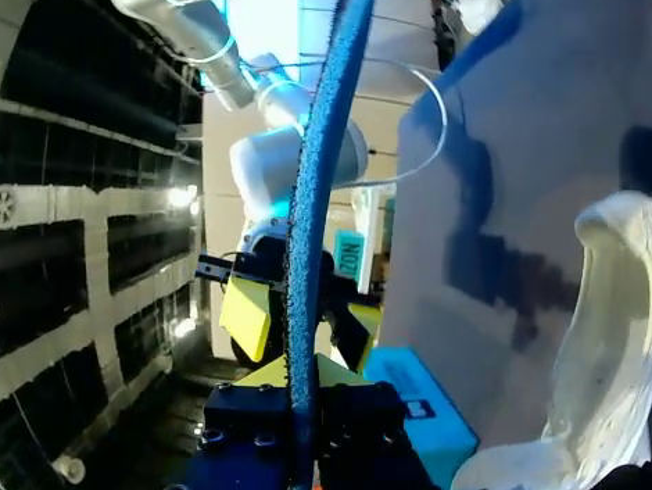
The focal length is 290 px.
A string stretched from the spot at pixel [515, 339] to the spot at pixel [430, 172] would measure 44 cm.
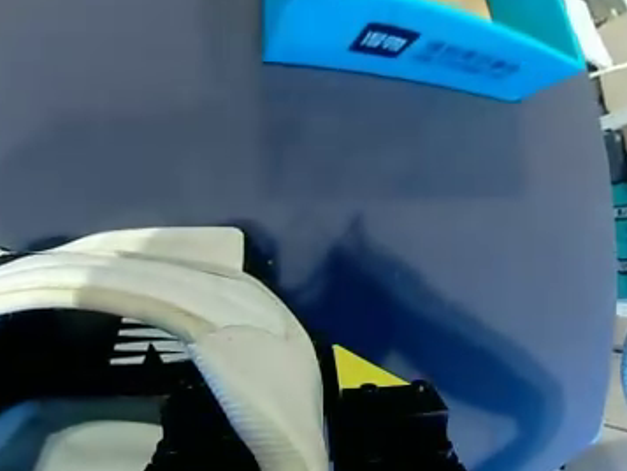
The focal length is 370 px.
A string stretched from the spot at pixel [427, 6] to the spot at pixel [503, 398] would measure 48 cm.
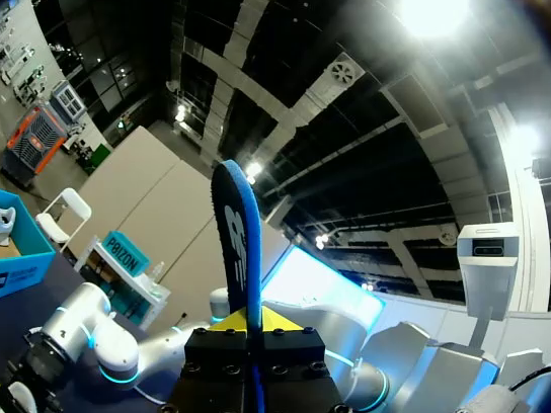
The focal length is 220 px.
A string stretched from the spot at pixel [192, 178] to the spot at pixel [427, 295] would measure 986 cm.
